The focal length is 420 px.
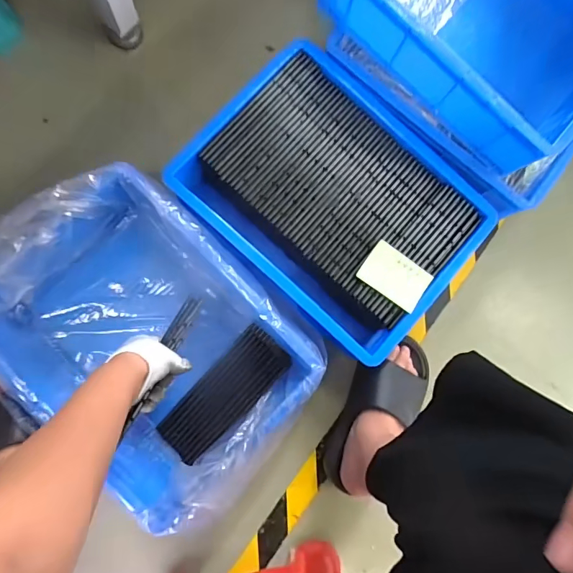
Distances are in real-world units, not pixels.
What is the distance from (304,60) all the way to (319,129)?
4.25 inches

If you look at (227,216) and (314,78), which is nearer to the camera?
(314,78)

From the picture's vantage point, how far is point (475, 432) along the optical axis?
384mm

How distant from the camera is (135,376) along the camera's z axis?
42.0cm

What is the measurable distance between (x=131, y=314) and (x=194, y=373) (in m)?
0.133

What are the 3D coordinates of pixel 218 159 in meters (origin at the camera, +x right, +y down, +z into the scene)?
(-0.097, -0.181, 0.603)

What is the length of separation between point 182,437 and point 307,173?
438 mm

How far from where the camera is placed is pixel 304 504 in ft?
2.170

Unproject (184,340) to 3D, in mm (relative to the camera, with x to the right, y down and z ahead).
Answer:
(-158, 83, 658)

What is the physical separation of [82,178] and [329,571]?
2.094 ft

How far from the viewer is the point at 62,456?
30.2cm

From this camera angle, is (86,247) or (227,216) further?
(227,216)

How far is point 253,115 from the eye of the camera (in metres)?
0.620

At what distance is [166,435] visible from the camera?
0.642 meters

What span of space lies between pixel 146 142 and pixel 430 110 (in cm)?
45.6

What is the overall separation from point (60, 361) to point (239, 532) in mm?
372

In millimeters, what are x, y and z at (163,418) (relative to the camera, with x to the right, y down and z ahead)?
(-187, 201, 647)

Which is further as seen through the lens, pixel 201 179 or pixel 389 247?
pixel 201 179

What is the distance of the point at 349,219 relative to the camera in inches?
24.48

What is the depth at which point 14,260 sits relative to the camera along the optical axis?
21.48 inches

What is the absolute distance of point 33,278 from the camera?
0.586 m
